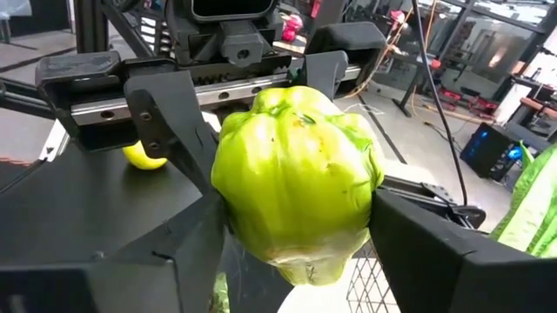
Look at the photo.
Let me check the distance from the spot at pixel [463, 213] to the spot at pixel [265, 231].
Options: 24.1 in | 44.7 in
24.1 in
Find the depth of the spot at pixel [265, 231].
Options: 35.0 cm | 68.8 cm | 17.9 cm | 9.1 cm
9.1 cm
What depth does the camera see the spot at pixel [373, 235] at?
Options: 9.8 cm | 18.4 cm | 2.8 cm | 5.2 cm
9.8 cm
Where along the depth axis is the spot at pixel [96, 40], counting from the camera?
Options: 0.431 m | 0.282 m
0.431 m
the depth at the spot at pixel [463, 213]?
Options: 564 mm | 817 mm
564 mm
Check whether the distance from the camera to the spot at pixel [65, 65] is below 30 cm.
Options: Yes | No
Yes
